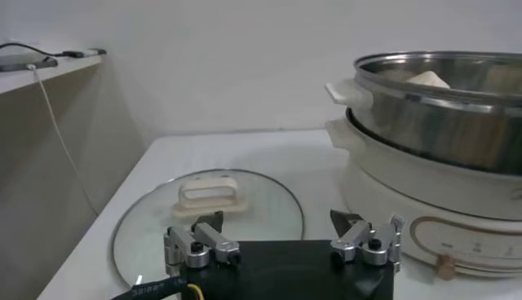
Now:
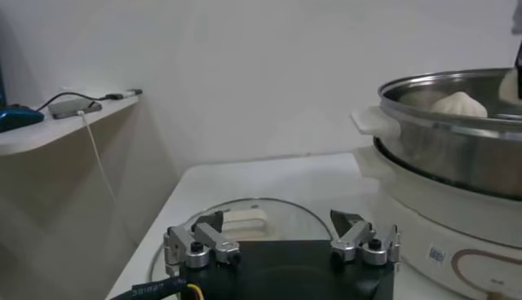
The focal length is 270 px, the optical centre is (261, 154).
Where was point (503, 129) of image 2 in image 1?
[468, 100]
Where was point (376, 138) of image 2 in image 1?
[349, 110]
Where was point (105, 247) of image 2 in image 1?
[64, 219]
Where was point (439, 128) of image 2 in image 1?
[409, 99]
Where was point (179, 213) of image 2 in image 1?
[145, 183]
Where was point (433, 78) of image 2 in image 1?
[406, 57]
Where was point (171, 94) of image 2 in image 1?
[139, 58]
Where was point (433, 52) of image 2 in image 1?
[407, 34]
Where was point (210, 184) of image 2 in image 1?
[179, 154]
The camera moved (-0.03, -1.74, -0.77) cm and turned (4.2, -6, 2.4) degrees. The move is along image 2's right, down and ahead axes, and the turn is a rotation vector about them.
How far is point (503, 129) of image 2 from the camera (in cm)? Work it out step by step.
Same point in image 1: (468, 100)
Lens distortion: small
Corrected for the turn = (468, 100) rotated by (-4.2, 6, -2.4) degrees = (511, 106)
Parallax in y = 106 - 129 = -23 px
Pixels from centre = 106 - 154 = -48 px
Depth = (focal length * move down - pixels from centre * move ahead) / parallax = (270 * (-1.74) - (-48) * (-0.77)) / (-23) = (-469.8 - 36.96) / (-23) = -506.76 / (-23) = 22.0 cm
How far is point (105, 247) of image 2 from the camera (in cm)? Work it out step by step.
Same point in image 1: (64, 219)
Lens distortion: small
Corrected for the turn = (64, 219) rotated by (-4.2, 6, -2.4) degrees = (104, 243)
Parallax in y = 243 - 247 = -4 px, too small to triangulate
Estimated depth: about 88.1 cm
